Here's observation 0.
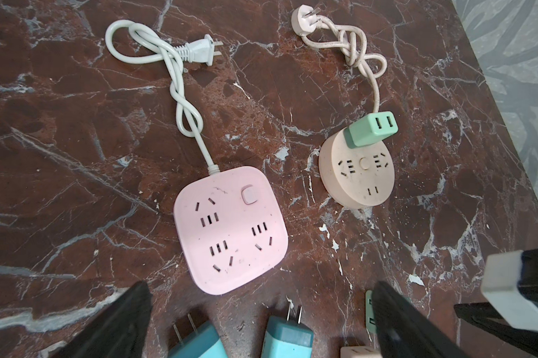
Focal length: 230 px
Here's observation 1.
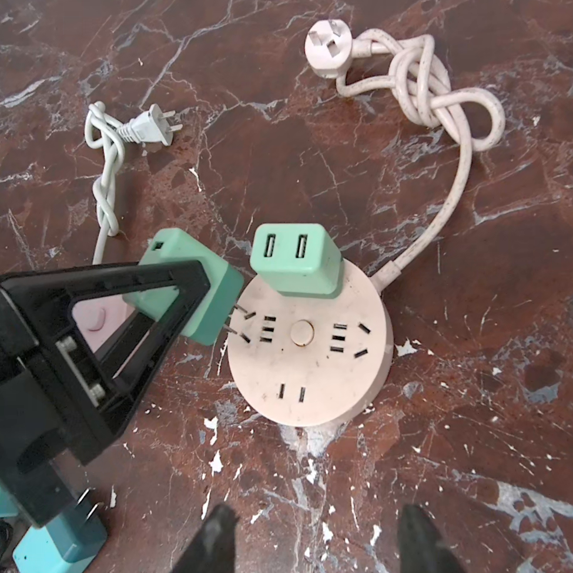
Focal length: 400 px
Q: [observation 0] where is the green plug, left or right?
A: Right
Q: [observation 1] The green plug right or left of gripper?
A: Left
